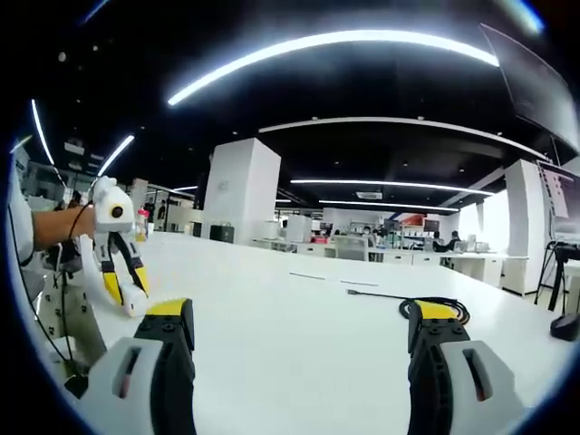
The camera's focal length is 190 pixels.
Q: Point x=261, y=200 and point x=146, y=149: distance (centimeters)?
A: about 369.6 cm
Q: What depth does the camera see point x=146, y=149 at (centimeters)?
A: about 361.7 cm
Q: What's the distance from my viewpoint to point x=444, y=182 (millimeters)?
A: about 4173 mm
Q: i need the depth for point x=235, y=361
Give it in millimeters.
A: about 153 mm
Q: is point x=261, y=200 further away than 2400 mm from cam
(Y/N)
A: Y
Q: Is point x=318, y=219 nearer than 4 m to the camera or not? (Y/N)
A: N
